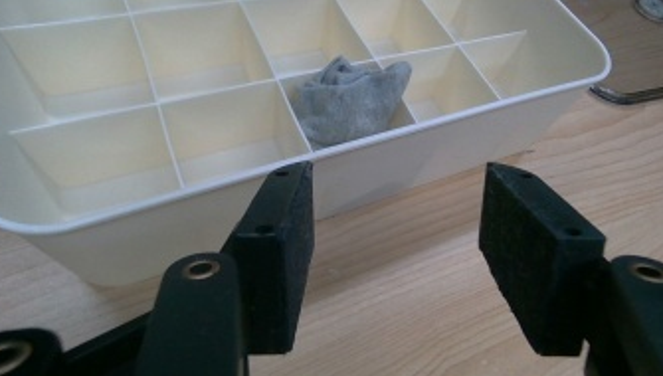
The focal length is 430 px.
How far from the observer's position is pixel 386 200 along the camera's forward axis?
0.247 metres

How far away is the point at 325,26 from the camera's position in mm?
280

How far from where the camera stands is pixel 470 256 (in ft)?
0.776

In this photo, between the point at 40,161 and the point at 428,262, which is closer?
the point at 40,161

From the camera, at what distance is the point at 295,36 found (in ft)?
0.917

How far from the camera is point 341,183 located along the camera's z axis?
0.194 metres

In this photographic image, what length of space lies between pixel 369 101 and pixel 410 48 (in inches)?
4.26

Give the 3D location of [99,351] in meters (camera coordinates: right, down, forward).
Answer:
(-0.033, 0.023, 0.064)

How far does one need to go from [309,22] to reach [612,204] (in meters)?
0.230

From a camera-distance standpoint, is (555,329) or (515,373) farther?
(515,373)

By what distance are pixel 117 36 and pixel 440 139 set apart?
0.176 metres

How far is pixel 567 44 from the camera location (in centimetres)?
24.4

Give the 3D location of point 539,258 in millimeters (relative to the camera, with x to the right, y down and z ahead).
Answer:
(38, 13, 76)

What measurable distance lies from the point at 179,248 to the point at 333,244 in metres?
0.078

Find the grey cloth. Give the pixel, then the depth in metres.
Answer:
[353, 99], 0.202 metres

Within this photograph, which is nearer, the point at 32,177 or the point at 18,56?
the point at 32,177

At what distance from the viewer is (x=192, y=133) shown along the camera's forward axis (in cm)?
22.2

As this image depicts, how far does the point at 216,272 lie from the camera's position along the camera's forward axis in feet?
0.226
